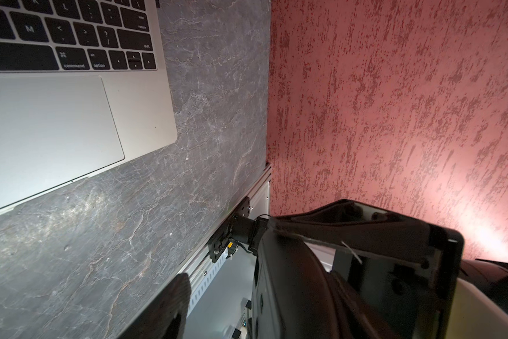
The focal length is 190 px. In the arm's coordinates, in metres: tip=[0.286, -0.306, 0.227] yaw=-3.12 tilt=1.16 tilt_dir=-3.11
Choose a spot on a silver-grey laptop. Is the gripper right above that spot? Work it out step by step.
Silver-grey laptop: at (77, 106)
Spot straight below the gripper: (40, 190)
Offset right in the image ≈ 0.048 m
Offset up in the image ≈ 0.060 m
Image right, in the arm's axes = (cos(yaw), sin(yaw)) = (cos(-3.12), sin(-3.12)) = (-1.000, -0.022)
Image up, in the arm's axes = (-sin(yaw), cos(yaw)) = (0.022, -1.000)
Move = offset right × image right + offset up × image up = 0.048 × (-1.000, -0.022) + 0.060 × (0.022, -1.000) = (-0.047, -0.061) m
Goal = tip + move = (0.286, -0.306) + (-0.047, -0.061) = (0.239, -0.367) m
Distance to move = √((-0.047)² + (-0.061)²) = 0.077 m
Lined up (within 0.02 m)? 0.077 ≥ 0.02, so no
